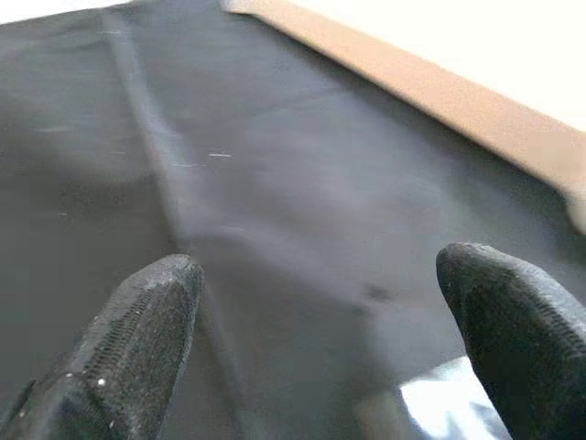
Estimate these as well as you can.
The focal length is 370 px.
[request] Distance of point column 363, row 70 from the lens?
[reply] About 0.292 metres from the camera.
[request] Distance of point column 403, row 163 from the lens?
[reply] About 0.217 metres from the camera.
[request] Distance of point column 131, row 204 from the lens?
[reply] About 0.212 metres from the camera.
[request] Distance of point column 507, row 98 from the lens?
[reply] About 0.188 metres from the camera.
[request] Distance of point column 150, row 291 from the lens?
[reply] About 0.075 metres from the camera.
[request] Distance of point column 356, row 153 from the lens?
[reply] About 0.228 metres from the camera.
